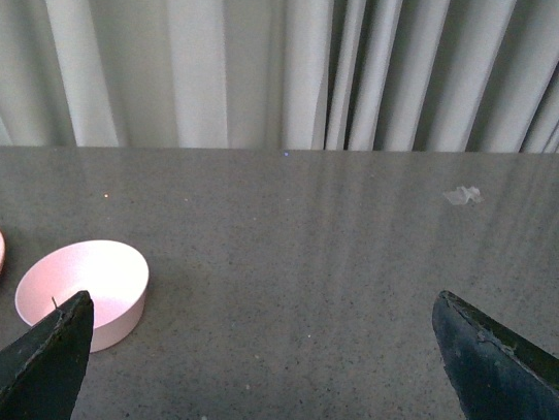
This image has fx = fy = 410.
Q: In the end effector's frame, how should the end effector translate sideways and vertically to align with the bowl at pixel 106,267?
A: 13.9 centimetres left / 20.1 centimetres down.
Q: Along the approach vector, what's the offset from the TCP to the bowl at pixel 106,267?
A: 27.1 centimetres.
